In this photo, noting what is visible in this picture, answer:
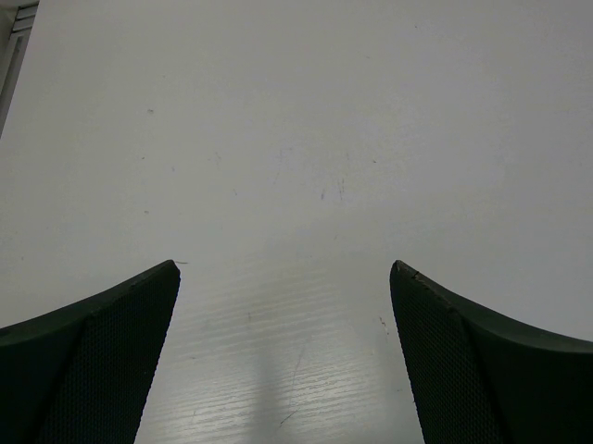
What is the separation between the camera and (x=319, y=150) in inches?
11.49

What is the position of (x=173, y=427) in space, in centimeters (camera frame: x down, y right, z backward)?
(11.6, -7.0, -20.6)

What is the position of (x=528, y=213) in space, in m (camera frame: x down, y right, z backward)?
(-0.008, 0.156, -0.243)

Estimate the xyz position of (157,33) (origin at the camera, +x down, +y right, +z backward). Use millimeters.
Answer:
(-214, -156, -402)

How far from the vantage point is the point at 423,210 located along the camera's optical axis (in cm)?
25.4

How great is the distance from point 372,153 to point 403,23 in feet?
0.550

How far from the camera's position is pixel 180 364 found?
0.223 m

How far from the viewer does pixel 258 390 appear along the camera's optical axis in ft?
0.691

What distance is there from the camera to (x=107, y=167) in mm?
311

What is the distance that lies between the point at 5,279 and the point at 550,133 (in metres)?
0.423

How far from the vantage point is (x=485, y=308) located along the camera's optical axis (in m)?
0.095

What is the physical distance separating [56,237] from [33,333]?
24.7cm

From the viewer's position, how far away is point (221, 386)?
8.43 inches

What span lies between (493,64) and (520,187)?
0.422ft

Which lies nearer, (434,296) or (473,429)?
(473,429)

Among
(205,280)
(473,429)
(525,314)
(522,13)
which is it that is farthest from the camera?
(522,13)

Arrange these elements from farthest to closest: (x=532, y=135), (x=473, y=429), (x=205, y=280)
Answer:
(x=532, y=135) > (x=205, y=280) > (x=473, y=429)

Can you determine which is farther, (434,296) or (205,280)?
(205,280)

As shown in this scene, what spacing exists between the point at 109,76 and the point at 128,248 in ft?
0.704

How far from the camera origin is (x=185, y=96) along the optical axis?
344 mm

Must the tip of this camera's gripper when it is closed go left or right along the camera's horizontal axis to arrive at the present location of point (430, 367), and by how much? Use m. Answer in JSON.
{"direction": "right", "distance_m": 0.044}

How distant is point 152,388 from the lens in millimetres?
218

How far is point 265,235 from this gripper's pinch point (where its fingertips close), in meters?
0.112

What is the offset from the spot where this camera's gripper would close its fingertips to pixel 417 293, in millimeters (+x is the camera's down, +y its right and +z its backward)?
(4, 43, 37)

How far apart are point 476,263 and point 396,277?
0.122 meters

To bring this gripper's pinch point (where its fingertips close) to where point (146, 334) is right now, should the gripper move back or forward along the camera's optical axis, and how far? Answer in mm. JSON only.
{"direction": "back", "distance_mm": 32}

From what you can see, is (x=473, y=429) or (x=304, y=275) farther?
(x=304, y=275)
